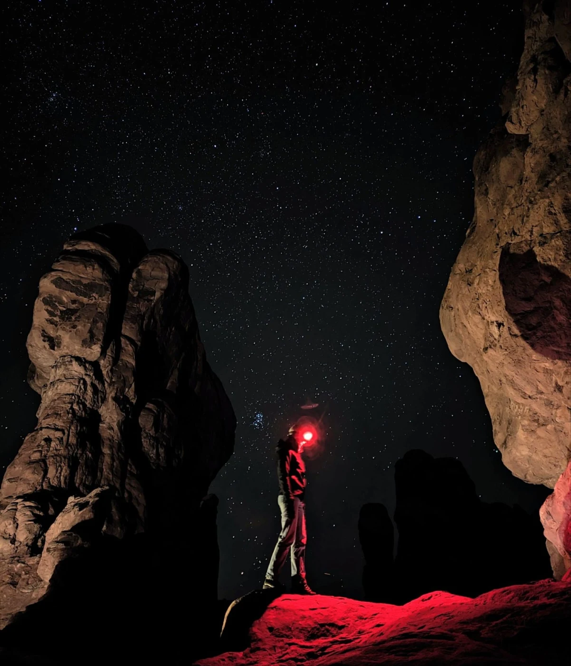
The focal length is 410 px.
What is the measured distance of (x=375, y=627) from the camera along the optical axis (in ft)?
17.4

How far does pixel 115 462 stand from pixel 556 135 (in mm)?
12138

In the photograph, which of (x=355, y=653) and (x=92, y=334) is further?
(x=92, y=334)

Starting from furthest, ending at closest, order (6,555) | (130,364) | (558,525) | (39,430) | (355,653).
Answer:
1. (130,364)
2. (39,430)
3. (6,555)
4. (558,525)
5. (355,653)

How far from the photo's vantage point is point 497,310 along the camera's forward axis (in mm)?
8128

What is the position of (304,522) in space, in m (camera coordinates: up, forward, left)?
(-3.66, 7.81, -0.36)

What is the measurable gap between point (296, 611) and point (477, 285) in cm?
707

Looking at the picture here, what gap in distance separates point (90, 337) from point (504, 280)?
1068 cm

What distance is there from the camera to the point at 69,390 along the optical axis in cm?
1111

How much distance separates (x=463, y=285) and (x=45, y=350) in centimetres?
1127

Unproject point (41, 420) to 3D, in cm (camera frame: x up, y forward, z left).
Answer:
(-230, 1064, 641)

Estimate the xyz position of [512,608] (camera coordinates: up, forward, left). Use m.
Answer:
(-2.69, 3.95, -2.21)

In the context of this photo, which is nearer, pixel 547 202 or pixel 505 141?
pixel 547 202

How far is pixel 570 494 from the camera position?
516cm

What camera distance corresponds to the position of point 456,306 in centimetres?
957

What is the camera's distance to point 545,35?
293 inches

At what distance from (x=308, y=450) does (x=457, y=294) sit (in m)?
5.02

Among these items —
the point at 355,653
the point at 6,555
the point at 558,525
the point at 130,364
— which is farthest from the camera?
the point at 130,364

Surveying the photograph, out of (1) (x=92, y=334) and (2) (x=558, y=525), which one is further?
(1) (x=92, y=334)

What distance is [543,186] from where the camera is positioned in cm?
721

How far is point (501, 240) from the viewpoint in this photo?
325 inches

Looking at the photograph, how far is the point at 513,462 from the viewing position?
8862mm

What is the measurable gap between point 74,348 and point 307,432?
730cm
